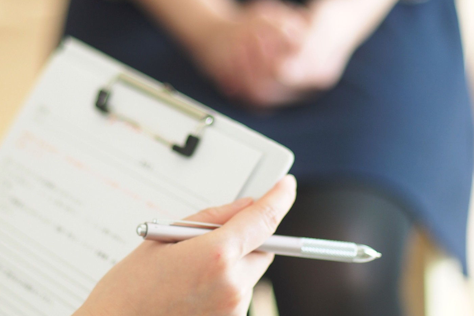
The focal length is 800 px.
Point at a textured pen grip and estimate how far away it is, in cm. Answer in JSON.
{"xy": [328, 249], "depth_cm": 46.8}
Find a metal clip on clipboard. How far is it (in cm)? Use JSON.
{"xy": [165, 99], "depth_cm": 54.4}
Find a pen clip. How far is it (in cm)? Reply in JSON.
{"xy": [185, 223], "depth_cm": 47.8}
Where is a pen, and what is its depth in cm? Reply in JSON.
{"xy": [269, 244], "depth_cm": 46.7}
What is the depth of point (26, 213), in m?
0.55
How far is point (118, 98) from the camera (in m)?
0.56
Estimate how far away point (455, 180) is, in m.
0.72
